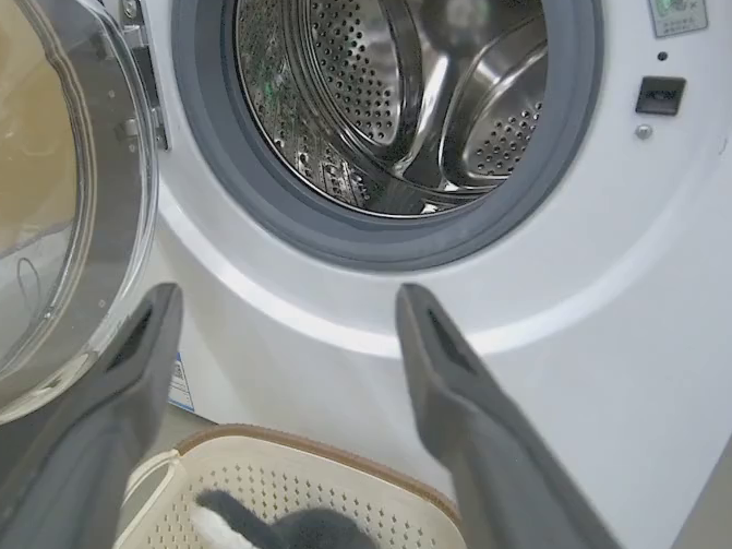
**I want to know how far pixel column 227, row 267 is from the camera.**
Approximately 54.9 centimeters.

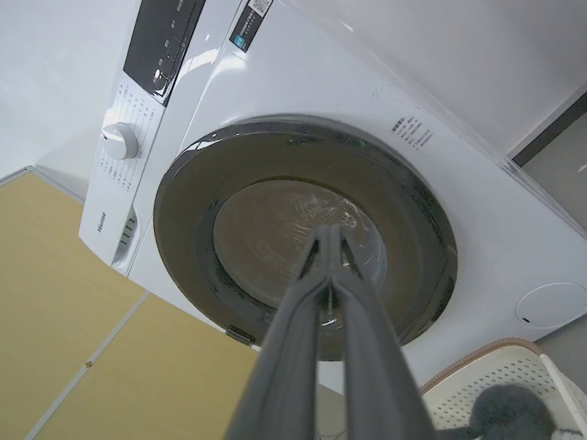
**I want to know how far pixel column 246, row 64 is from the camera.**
Approximately 37.2 centimeters.

